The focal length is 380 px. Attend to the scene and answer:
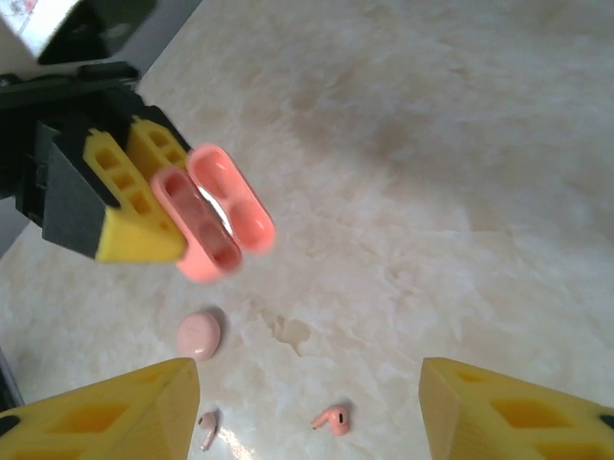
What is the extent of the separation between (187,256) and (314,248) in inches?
7.97

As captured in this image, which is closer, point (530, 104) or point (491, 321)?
point (491, 321)

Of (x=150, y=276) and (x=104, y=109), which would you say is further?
(x=150, y=276)

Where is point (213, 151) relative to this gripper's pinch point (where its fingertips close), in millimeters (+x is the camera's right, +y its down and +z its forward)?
(-46, -75, 90)

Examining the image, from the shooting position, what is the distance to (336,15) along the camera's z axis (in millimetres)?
498

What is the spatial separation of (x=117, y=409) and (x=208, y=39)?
0.650m

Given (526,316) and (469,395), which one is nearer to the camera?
(469,395)

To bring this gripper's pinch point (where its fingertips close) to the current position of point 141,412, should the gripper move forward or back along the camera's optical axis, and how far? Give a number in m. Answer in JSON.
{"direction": "back", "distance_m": 0.028}

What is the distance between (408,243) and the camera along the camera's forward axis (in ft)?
1.108

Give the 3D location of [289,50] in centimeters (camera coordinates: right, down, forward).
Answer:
(-2.4, -25.0, 51.1)

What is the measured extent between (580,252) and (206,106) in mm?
477

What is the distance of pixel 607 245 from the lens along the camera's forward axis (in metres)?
0.274

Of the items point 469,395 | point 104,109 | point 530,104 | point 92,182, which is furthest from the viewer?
point 530,104

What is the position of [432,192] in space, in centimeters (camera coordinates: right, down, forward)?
(11.5, -3.9, 34.7)

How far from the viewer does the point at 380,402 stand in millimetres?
297

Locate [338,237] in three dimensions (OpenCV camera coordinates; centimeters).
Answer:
(3.0, 0.3, 37.0)

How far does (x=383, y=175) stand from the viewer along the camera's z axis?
14.77 inches

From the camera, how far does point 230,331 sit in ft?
1.243

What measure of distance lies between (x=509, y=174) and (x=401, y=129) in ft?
0.378

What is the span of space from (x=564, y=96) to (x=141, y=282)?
0.483 m

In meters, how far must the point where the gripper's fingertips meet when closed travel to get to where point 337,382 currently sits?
0.242

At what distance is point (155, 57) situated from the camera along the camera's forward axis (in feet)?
2.293

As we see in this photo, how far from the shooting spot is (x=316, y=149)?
0.424 metres

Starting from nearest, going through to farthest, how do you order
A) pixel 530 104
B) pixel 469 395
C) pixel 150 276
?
pixel 469 395 → pixel 530 104 → pixel 150 276

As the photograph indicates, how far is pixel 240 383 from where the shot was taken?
352mm

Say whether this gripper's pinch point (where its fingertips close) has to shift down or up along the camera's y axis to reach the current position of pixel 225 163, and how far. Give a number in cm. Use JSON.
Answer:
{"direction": "up", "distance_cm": 7.0}

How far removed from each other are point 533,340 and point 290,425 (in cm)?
20.4
